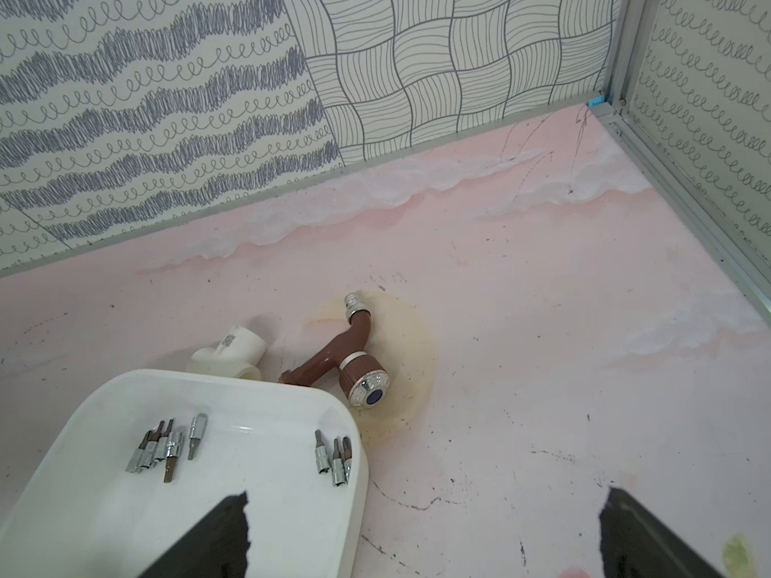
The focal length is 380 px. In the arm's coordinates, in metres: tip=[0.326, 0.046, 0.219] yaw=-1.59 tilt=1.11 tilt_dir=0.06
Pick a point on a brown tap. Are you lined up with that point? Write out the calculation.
Brown tap: at (363, 376)
Going straight down, the gripper lands at: (470, 565)
Offset right in the picture: about -0.074 m
Offset up in the picture: about 0.116 m
Picture right, in the arm's axes = (cos(yaw), sin(yaw)) = (cos(-1.59), sin(-1.59)) = (-0.019, -1.000)
Picture up, in the arm's axes = (-sin(yaw), cos(yaw)) = (1.000, -0.019)
Move = offset right * picture right + offset up * picture up = -0.074 * (-0.019, -1.000) + 0.116 * (1.000, -0.019) = (0.117, 0.072) m
New position = tip + move = (0.326, 0.046) + (0.117, 0.072) = (0.443, 0.118) m
Length of the move = sqrt(0.117^2 + 0.072^2) = 0.137 m
Lined up (within 0.02 m)? 0.137 >= 0.02, so no
